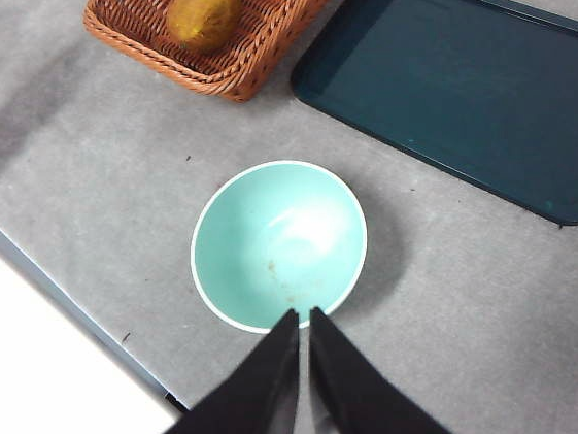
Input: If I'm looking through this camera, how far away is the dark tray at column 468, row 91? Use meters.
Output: Depth: 0.37 m.
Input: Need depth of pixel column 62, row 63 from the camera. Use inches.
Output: I'd say 20 in.
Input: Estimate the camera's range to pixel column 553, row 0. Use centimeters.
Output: Around 38 cm.
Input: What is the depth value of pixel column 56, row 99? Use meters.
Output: Pixel column 56, row 99 sits about 0.48 m away.
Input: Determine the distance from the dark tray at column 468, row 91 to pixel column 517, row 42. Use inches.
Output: approx 2 in
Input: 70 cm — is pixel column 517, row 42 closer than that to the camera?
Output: Yes.
